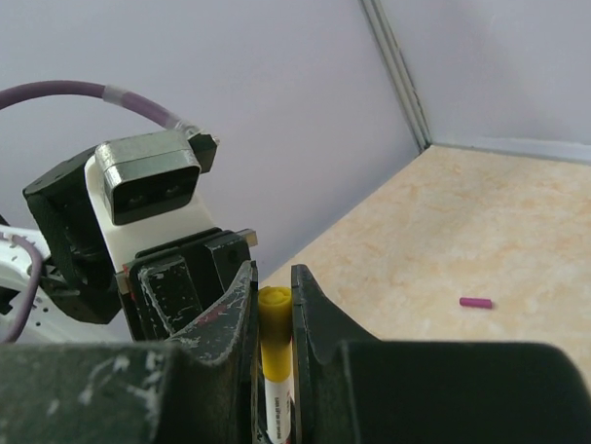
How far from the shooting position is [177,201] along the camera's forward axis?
0.195 metres

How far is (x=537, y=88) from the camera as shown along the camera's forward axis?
667 millimetres

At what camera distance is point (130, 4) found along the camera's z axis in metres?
0.653

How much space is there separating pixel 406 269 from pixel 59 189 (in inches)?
21.57

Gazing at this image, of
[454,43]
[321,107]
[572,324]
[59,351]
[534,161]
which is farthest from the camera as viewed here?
[321,107]

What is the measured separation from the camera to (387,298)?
24.39 inches

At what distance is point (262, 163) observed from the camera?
0.833m

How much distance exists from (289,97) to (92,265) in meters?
0.639

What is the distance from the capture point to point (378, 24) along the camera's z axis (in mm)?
846

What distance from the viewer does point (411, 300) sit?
59.2 centimetres

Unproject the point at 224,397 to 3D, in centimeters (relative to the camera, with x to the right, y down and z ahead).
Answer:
(-0.9, 2.3, 4.9)

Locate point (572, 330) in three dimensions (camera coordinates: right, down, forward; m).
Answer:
(0.321, 0.126, 0.441)

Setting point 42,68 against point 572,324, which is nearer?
point 572,324

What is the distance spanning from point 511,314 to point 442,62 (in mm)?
551

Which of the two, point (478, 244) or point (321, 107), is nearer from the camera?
point (478, 244)

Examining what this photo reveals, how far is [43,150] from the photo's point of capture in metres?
0.654

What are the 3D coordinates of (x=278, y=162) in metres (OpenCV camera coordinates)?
(-0.037, -0.133, 0.849)

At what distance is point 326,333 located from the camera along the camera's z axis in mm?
84

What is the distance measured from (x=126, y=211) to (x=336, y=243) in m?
0.652

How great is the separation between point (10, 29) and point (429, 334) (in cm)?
79.0

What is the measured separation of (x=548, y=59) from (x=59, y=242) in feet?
2.409

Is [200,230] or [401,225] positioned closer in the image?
[200,230]

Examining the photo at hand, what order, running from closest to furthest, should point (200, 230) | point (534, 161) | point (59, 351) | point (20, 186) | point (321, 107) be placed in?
point (59, 351)
point (200, 230)
point (20, 186)
point (534, 161)
point (321, 107)
